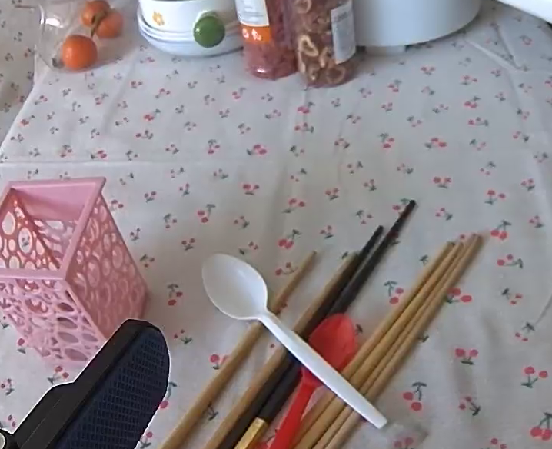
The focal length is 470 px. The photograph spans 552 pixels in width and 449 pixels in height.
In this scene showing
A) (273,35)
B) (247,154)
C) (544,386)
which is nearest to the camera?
(544,386)

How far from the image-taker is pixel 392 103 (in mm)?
498

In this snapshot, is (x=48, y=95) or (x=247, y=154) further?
(x=48, y=95)

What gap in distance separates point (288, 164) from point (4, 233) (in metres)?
0.24

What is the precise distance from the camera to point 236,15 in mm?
546

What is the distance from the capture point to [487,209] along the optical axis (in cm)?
39.6

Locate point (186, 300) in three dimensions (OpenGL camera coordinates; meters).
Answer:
(-0.063, -0.052, -0.388)

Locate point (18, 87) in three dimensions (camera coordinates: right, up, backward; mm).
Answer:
(-389, 183, -760)

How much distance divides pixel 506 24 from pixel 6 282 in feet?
1.80

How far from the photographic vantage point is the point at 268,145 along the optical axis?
1.587ft

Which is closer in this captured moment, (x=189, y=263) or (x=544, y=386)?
(x=544, y=386)

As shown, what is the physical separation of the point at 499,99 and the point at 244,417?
35.6 centimetres

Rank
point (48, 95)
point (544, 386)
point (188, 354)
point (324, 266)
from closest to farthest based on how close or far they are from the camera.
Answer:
point (544, 386) → point (188, 354) → point (324, 266) → point (48, 95)

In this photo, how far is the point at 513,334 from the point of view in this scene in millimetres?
321

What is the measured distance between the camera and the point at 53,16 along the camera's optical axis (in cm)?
58.0

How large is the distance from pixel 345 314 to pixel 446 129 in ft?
0.66

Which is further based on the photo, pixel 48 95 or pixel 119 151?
pixel 48 95

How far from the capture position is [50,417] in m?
0.08

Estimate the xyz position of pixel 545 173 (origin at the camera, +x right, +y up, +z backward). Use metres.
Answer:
(0.210, 0.037, -0.408)

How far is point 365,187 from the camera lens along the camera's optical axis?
17.09 inches

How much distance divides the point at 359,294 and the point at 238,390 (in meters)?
0.10

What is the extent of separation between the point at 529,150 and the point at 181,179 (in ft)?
0.95

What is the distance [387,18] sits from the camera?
1.676 feet
